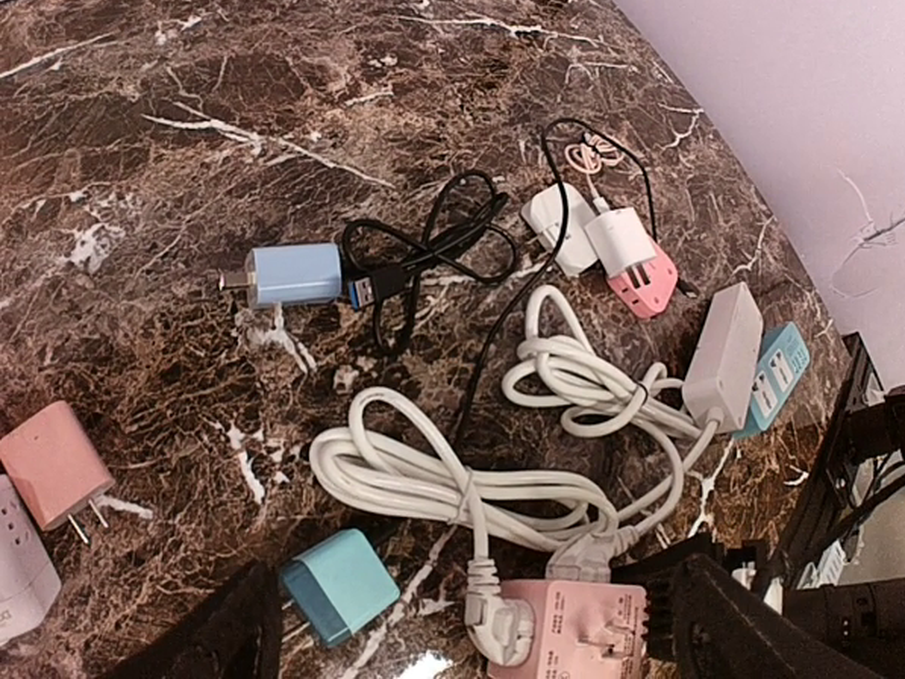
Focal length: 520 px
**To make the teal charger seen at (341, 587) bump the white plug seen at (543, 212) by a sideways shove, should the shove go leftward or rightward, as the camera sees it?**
rightward

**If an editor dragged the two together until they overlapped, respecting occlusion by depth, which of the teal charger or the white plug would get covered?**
the white plug

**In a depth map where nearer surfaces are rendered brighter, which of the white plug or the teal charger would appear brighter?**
the teal charger

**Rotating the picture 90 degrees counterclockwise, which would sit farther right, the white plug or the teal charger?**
the teal charger

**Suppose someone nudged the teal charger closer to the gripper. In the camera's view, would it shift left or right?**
right

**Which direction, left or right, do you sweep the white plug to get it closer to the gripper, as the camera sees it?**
left

